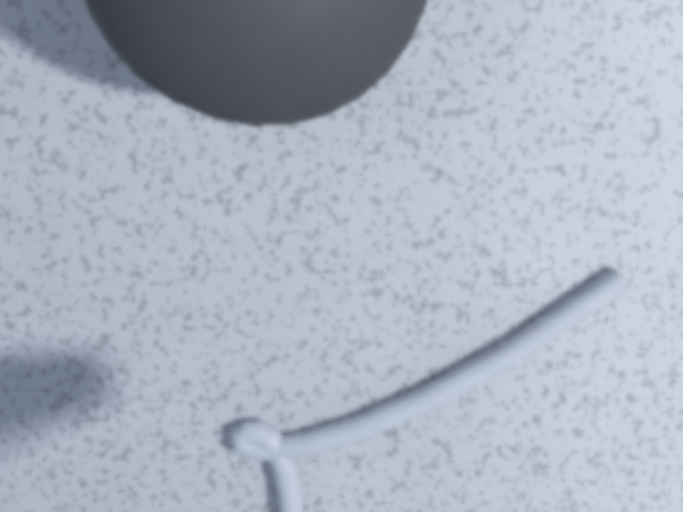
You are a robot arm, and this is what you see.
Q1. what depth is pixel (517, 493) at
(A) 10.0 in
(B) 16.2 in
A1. A

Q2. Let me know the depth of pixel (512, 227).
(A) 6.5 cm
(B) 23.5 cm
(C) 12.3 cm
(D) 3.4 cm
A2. B

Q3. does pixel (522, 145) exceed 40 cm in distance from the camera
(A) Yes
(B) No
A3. B

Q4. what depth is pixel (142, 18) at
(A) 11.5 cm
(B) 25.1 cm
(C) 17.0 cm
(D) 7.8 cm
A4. C

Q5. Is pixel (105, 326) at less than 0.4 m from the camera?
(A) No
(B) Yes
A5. B

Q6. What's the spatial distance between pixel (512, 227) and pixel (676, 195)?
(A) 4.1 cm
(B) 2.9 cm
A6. A

